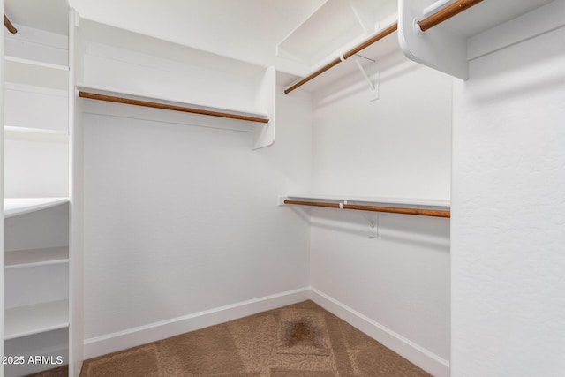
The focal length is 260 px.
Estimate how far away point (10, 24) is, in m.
1.244
